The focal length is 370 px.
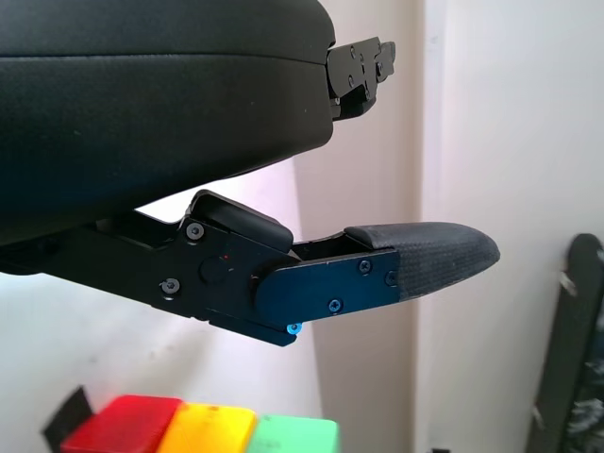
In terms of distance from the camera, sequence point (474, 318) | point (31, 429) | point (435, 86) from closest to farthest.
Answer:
point (31, 429) < point (435, 86) < point (474, 318)

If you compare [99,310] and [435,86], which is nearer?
[99,310]

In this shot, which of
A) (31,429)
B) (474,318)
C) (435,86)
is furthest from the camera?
(474,318)

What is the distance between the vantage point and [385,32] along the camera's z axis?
44.2cm

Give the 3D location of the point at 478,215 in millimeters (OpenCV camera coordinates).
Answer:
(282, -12, 584)

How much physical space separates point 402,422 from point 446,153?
55.4cm

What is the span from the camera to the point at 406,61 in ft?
1.49

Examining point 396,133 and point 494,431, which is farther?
point 494,431

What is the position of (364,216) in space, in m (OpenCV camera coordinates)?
(0.094, -0.010, 0.547)

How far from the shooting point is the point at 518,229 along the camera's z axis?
23.06 inches

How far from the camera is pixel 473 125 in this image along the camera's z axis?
53.0 cm

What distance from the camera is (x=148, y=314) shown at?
0.24 m

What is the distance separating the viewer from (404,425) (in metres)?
0.76

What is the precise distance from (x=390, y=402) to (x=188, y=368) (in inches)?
22.63

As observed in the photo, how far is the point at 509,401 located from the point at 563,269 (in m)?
0.30

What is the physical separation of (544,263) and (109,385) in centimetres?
64.4

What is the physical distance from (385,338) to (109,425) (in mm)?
551

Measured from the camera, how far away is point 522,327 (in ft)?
2.15

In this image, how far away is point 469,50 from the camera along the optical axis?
493mm

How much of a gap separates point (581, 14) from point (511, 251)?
33.9cm

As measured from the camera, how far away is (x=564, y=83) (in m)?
0.50

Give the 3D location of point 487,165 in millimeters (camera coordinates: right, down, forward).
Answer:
(279, -86, 551)

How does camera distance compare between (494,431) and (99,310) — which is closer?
(99,310)
